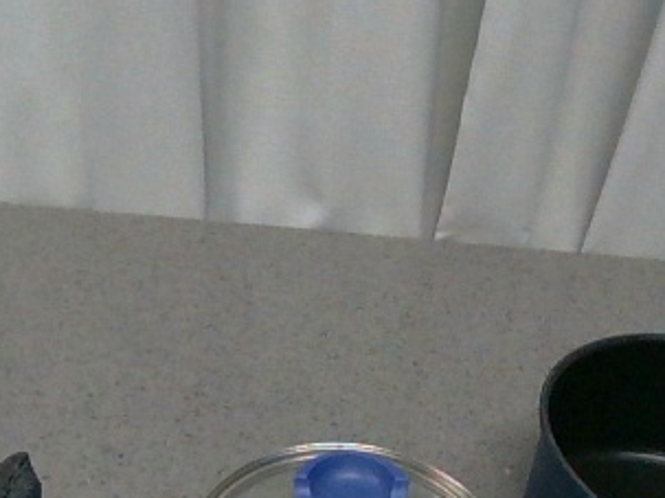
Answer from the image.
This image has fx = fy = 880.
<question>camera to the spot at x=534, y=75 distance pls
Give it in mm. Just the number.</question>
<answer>671</answer>
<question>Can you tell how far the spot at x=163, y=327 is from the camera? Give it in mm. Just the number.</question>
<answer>611</answer>
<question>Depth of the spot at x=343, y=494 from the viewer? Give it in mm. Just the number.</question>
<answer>418</answer>
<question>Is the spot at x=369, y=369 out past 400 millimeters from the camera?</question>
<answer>yep</answer>
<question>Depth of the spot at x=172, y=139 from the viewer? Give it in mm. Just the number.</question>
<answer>722</answer>
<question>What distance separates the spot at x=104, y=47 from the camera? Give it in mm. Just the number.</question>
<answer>689</answer>
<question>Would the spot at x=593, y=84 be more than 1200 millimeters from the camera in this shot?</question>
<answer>nope</answer>
